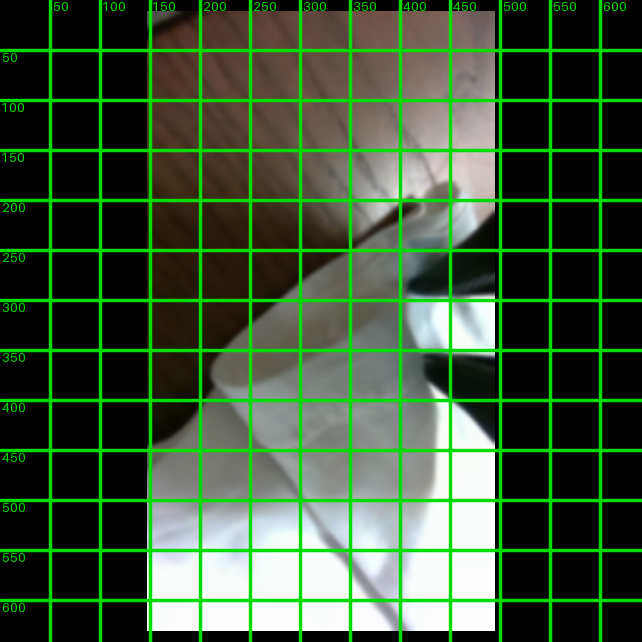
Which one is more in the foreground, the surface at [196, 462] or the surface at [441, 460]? The surface at [196, 462]
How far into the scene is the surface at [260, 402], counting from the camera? 0.078 m
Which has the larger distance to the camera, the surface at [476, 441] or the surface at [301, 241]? The surface at [476, 441]
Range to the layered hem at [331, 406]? 0.085 m
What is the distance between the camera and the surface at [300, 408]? 0.082 m
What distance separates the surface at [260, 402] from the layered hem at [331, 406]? 0.019 m
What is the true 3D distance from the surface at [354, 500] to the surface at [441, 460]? 0.033 m
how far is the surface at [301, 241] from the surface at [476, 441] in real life 0.092 m
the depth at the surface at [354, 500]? 0.091 m
